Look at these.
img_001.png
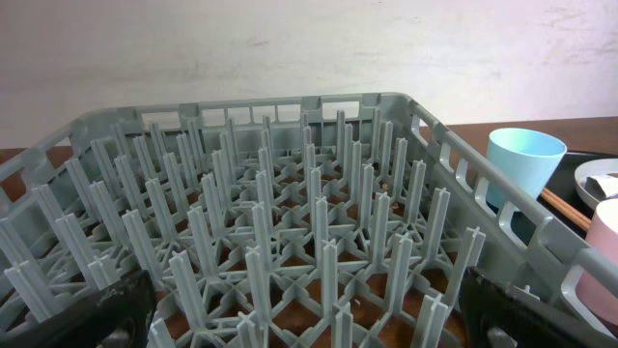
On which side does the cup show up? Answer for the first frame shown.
right
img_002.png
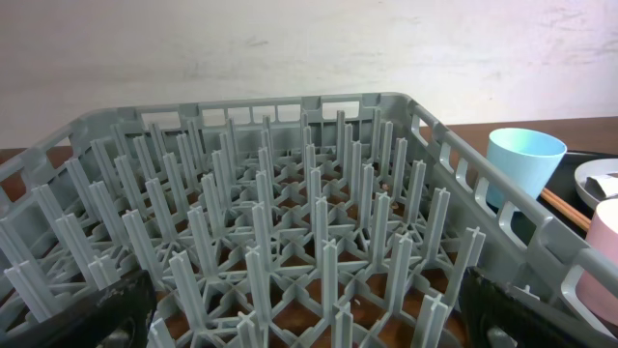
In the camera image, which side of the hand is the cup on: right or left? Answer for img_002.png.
right
